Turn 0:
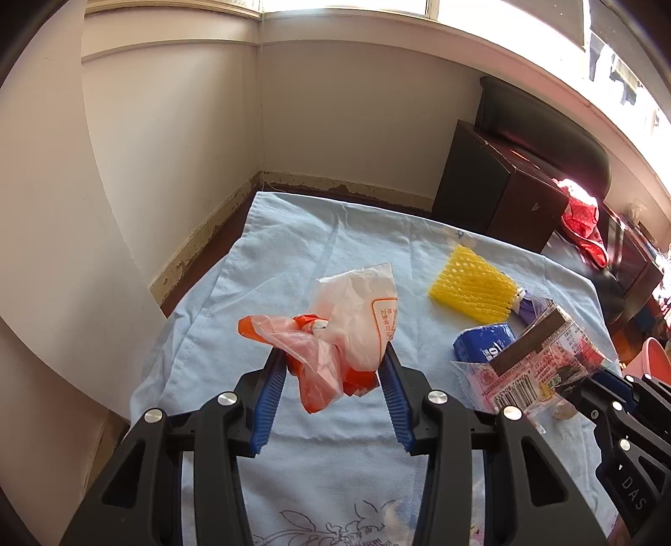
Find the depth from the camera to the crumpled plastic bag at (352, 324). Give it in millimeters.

104 mm

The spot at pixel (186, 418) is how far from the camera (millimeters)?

69 mm

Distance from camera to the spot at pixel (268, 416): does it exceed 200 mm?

no

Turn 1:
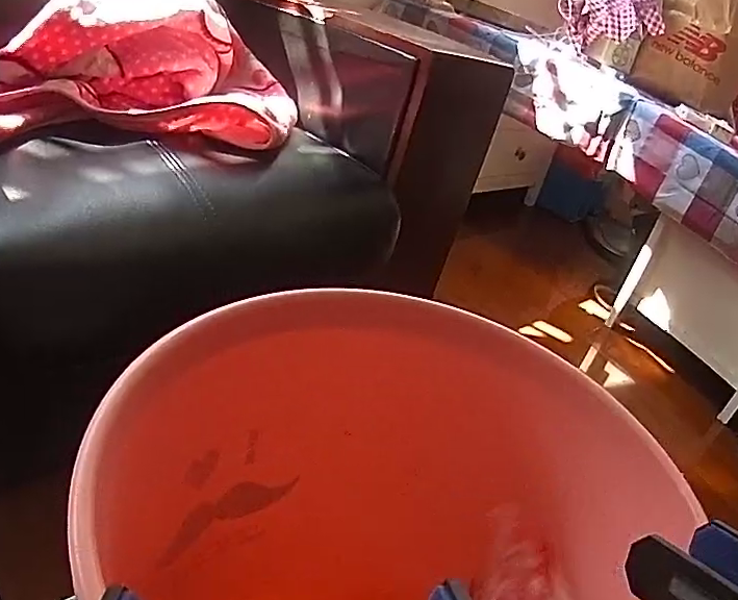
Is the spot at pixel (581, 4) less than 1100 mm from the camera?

no

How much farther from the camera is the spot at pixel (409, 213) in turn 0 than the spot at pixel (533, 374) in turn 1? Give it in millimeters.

978 mm

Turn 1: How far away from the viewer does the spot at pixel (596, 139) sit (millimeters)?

1338 mm

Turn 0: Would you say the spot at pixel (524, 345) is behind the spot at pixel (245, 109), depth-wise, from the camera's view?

no

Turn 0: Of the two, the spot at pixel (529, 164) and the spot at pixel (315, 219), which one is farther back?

the spot at pixel (529, 164)

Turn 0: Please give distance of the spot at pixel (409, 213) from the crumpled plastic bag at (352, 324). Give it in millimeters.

1264 mm

